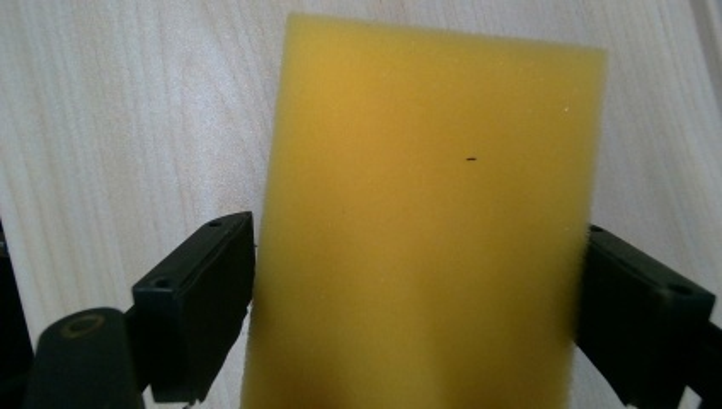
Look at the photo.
lens-to-yellow sponge located at (x=426, y=230) distance (millimetres) = 66
distance camera to point (x=201, y=55) (millimetres) = 113
depth reading for point (x=429, y=379) (millimetres) = 66
point (x=395, y=200) camera depth (millimetres) = 66
depth at point (x=465, y=161) (millimetres) = 67
point (x=464, y=145)–the yellow sponge located at (x=426, y=230) distance (millimetres) = 17
viewer distance to point (x=464, y=145) (millimetres) = 67
point (x=310, y=138) depth (millimetres) = 72
